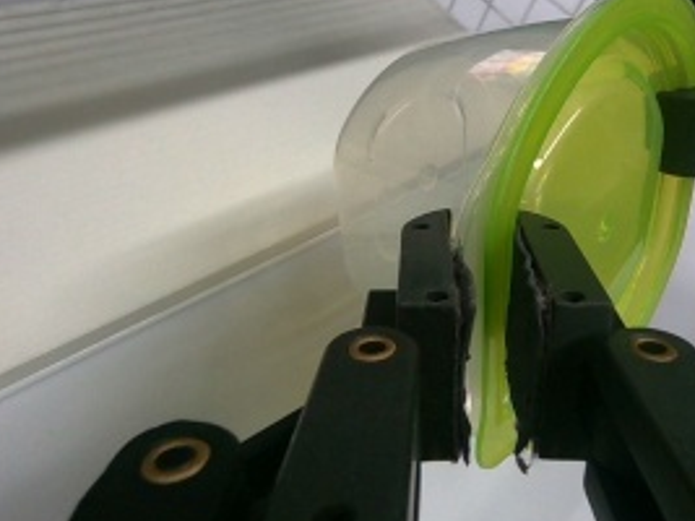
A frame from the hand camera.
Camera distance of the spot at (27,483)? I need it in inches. Roughly 6.7 inches.
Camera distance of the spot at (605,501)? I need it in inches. Roughly 2.7 inches.
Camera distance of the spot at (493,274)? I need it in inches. Roughly 3.9 inches.
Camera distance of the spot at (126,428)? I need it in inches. Roughly 7.2 inches.
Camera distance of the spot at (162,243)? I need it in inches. Roughly 8.1 inches.
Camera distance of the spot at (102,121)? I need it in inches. Roughly 9.0 inches.
